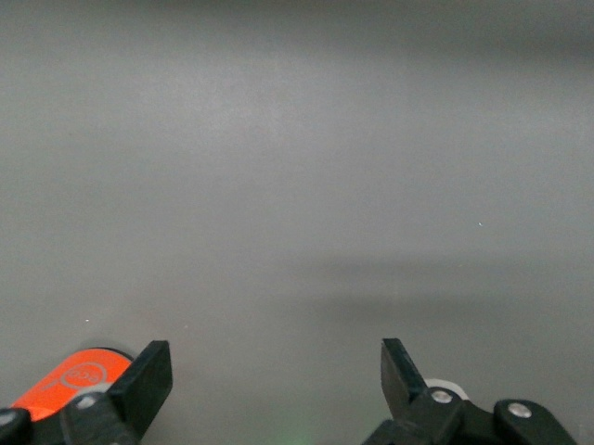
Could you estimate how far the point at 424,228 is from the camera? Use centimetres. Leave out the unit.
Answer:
61.4
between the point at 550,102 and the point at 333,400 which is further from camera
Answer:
point at 333,400
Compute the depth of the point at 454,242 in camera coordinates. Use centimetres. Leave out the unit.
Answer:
61.6
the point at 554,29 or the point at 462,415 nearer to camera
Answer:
point at 462,415
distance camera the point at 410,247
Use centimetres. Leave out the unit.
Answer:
62.0
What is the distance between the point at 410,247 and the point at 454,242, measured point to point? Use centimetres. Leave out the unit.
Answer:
7.5
